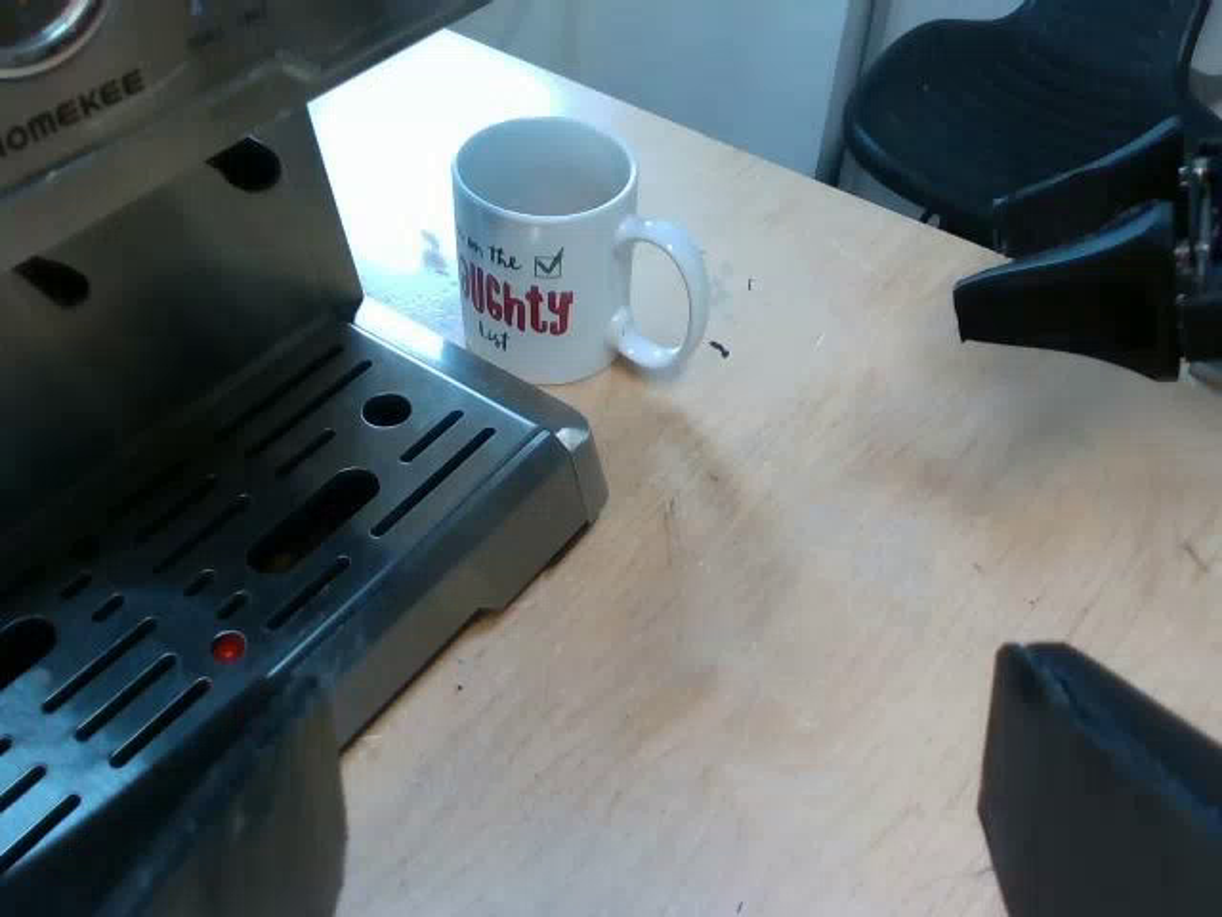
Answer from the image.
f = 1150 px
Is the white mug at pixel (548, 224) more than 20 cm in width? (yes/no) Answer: No
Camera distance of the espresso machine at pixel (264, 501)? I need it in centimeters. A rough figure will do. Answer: Somewhere near 41 cm.
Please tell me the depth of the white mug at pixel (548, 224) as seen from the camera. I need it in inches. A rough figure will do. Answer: It's roughly 19 in from the lens.
